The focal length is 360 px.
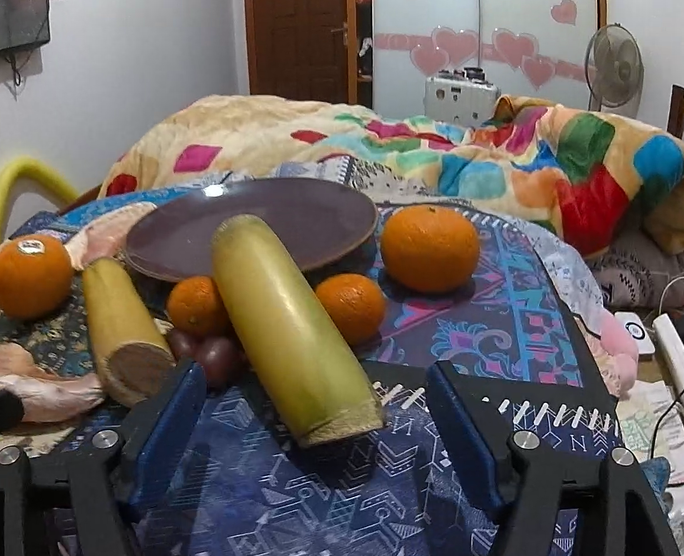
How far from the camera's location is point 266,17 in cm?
224.6

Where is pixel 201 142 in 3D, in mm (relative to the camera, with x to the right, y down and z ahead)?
(-287, -282, 678)

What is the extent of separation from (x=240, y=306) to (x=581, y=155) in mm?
693

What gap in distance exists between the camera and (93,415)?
0.125 metres

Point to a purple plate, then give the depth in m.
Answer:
[302,221], 0.292 m

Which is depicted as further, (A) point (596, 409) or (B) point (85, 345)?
(B) point (85, 345)

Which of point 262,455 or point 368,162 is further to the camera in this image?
point 368,162

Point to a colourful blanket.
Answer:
[500, 157]

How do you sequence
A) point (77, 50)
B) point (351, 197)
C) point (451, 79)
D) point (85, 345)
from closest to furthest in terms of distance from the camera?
point (85, 345) < point (351, 197) < point (77, 50) < point (451, 79)

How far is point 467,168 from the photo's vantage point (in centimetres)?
59.5

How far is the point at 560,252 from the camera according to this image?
47.7cm

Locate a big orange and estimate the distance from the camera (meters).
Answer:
[29, 275], 0.166 meters

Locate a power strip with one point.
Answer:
(682, 357)

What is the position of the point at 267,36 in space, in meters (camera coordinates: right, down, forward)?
(-0.543, -1.884, 2.335)

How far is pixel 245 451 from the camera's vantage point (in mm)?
124

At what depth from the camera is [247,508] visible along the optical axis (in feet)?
0.336

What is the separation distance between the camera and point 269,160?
1.997ft

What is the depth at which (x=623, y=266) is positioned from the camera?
0.486 metres

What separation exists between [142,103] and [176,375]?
1.982 m

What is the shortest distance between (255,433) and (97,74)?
69.83 inches

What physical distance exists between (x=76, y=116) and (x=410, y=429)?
168.2cm
